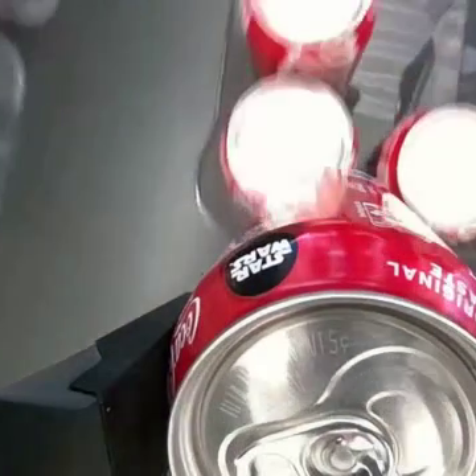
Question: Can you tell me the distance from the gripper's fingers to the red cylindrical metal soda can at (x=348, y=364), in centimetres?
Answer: About 4.3cm

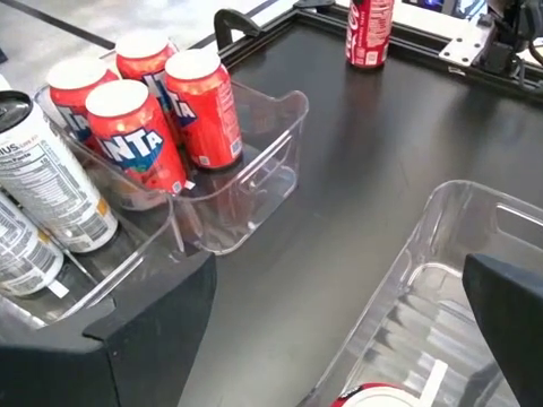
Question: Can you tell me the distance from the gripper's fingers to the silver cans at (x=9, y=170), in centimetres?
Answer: About 29.0cm

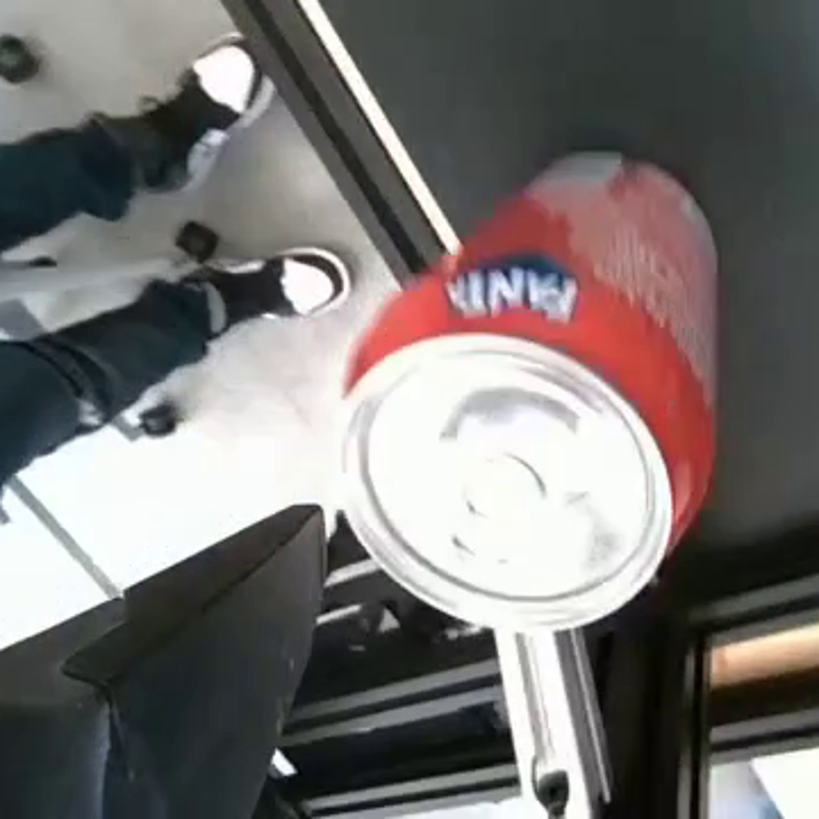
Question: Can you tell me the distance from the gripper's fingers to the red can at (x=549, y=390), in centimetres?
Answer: About 2.3cm

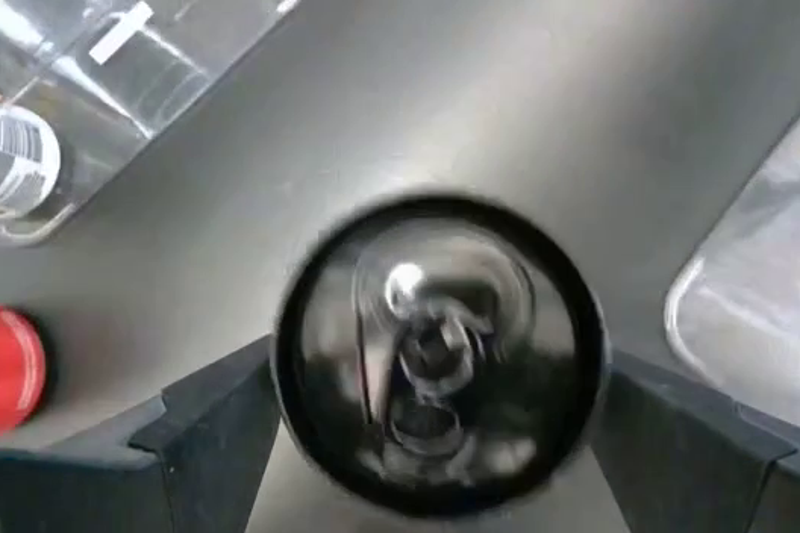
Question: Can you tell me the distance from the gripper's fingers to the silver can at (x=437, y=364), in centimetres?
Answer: About 3.0cm

